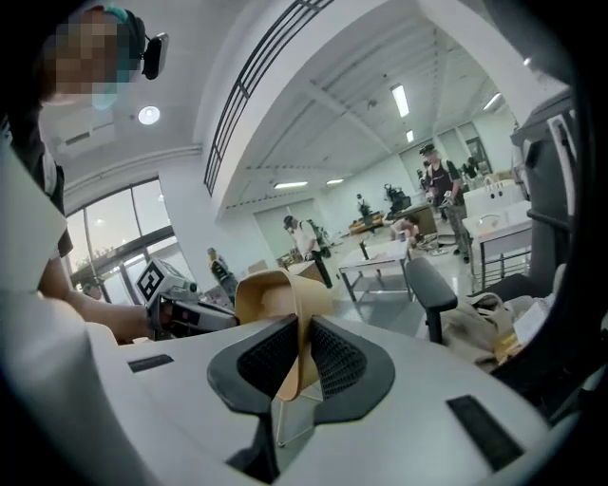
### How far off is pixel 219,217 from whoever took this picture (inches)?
About 142.7 inches.

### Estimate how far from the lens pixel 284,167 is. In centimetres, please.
About 319.1 centimetres.

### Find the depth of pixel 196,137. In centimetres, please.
About 280.3 centimetres.

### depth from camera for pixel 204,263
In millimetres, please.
About 3343 millimetres.

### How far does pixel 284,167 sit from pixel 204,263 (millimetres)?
About 3200 millimetres.

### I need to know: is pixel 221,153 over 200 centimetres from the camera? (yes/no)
Yes.

